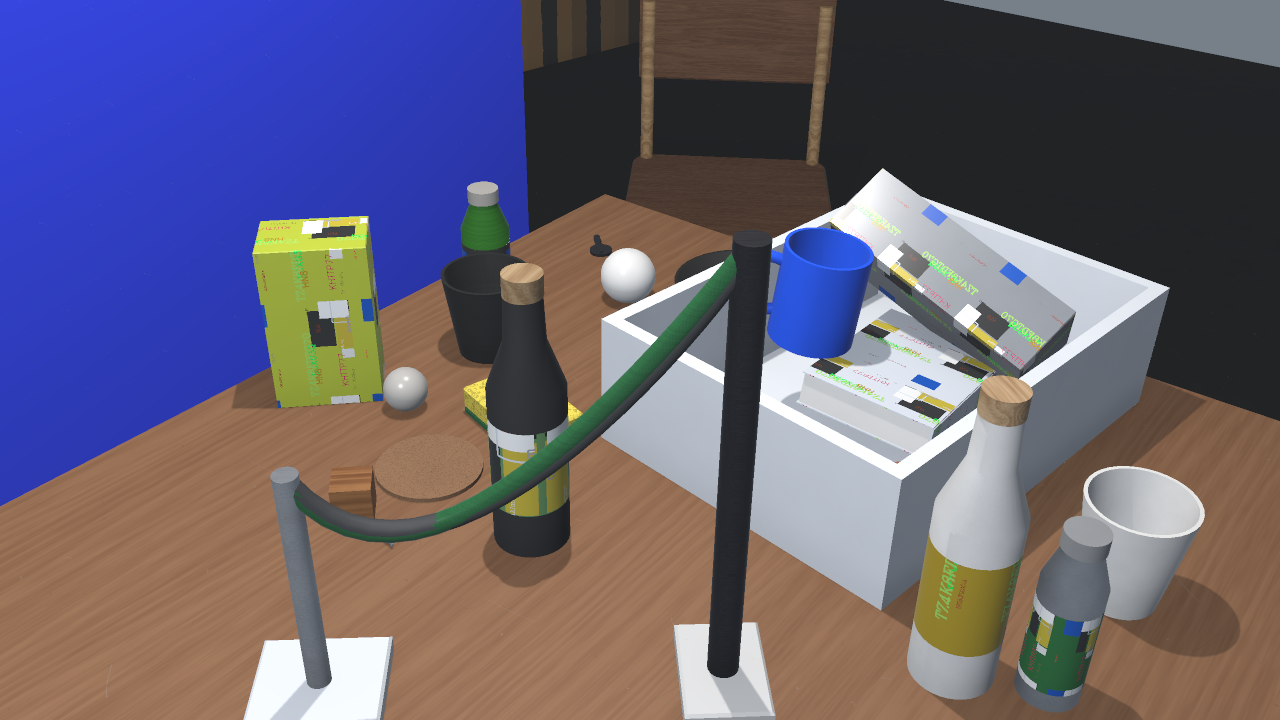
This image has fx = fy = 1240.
**Question:** Checking: how far is the bottle at <1065, 617> from my camera right now in metres? Roughly is fine.
**Answer:** 0.79 metres

**Question:** Checking: how far is point <399, 406> from my camera right now in metres? Roughly is fine.
**Answer:** 1.10 metres

**Question:** Checking: how far is the ball at <628, 275> from my camera right now in metres? Roughly is fine.
**Answer:** 1.26 metres

